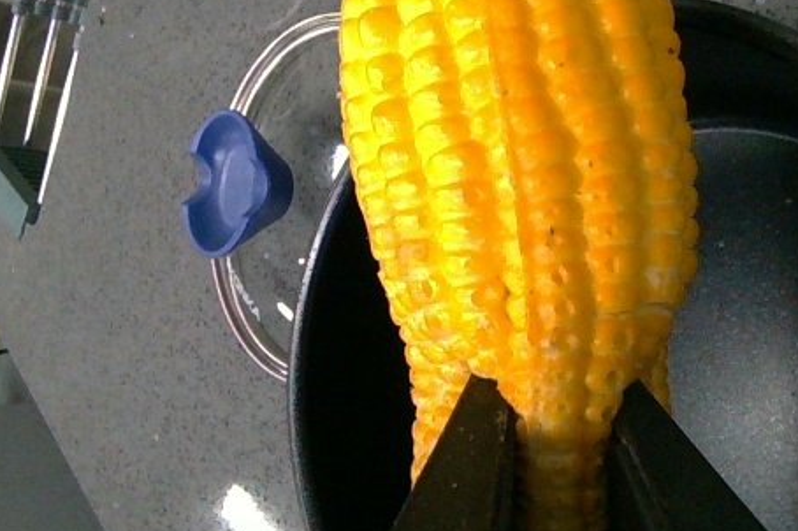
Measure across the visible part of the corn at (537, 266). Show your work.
Real span: about 4.1 cm
Edge pixels: (386, 287), (692, 245)
Apparent span = sqrt((692 - 386)^2 + (287 - 245)^2) = 309 px
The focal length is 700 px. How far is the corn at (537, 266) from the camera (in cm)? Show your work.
Depth = focal length * real span / apparent span = 700 * 4.1 / 309 = 9.3 cm
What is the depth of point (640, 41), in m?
0.09
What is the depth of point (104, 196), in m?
0.51
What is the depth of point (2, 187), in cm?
63.6
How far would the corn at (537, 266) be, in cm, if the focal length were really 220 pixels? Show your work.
Depth = focal length * real span / apparent span = 220 * 4.1 / 309 = 2.9 cm
